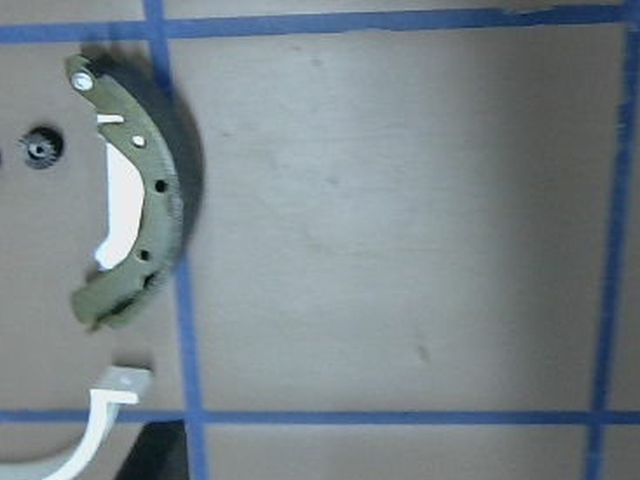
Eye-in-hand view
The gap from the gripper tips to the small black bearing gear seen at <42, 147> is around 37.1 centimeters.
